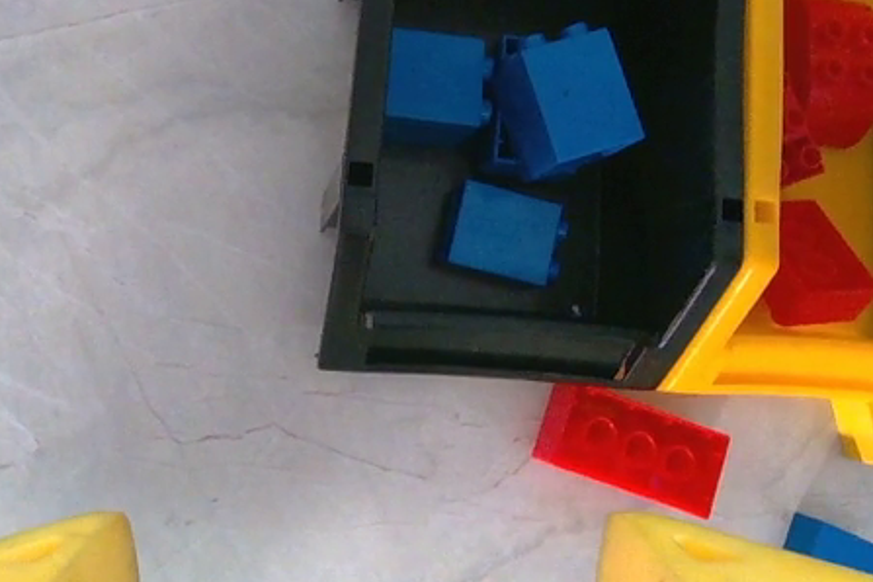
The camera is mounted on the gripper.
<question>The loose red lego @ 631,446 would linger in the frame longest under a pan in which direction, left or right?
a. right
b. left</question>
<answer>a</answer>
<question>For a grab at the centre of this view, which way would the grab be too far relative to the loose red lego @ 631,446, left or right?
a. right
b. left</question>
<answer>b</answer>
